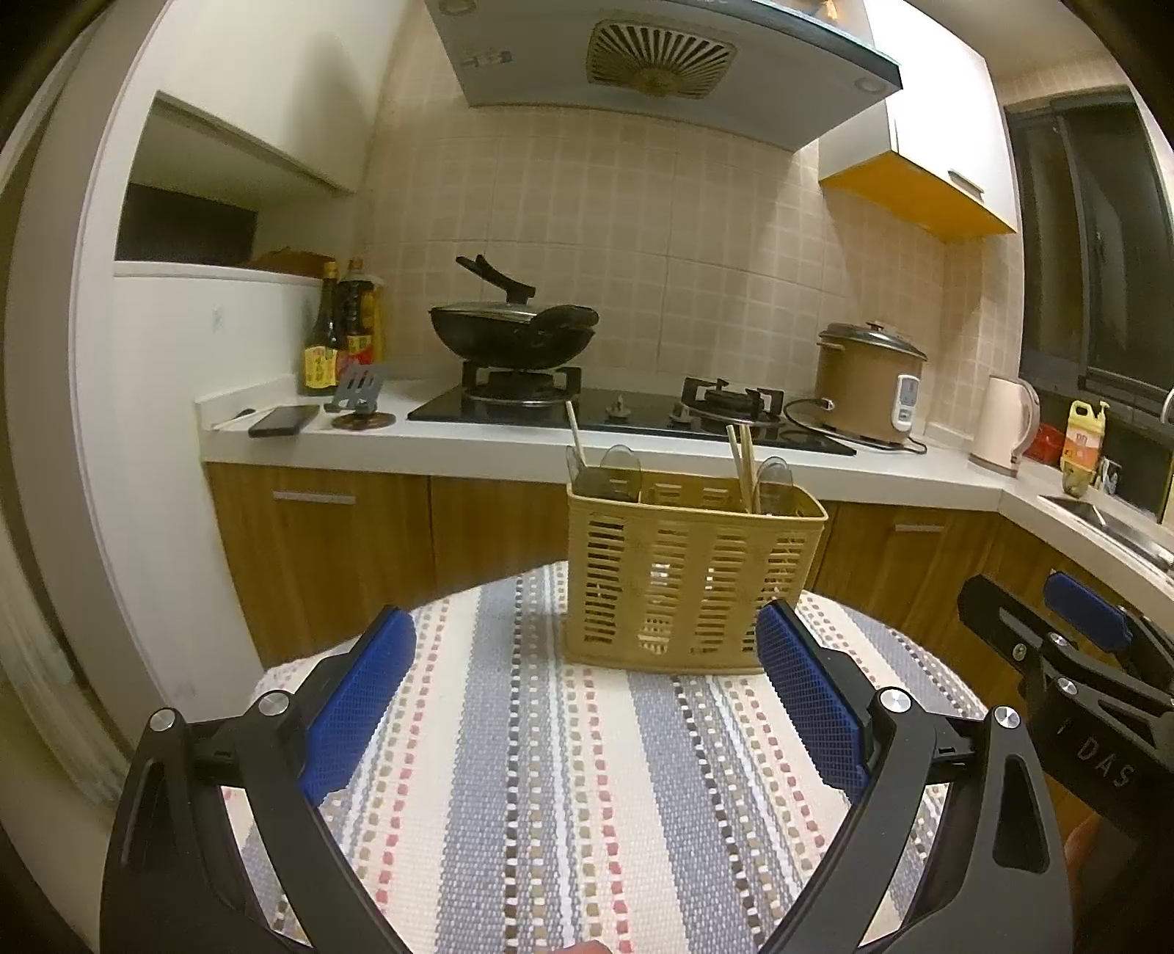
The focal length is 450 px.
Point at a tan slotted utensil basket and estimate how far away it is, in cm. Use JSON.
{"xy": [687, 580], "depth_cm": 30.8}
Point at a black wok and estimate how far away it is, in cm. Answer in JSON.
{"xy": [514, 331], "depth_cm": 67.5}
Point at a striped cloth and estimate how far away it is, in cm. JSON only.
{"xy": [544, 771], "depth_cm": 24.5}
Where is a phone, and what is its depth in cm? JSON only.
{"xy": [283, 420], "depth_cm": 52.3}
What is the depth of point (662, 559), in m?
0.304
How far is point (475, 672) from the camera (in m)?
0.326
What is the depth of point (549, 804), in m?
0.221
